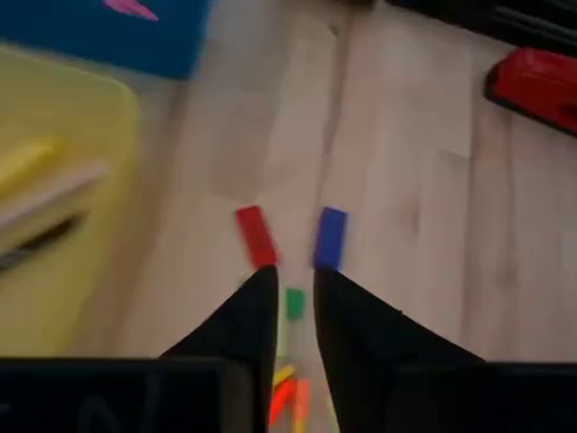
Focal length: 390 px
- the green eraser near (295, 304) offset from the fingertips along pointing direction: 15 centimetres
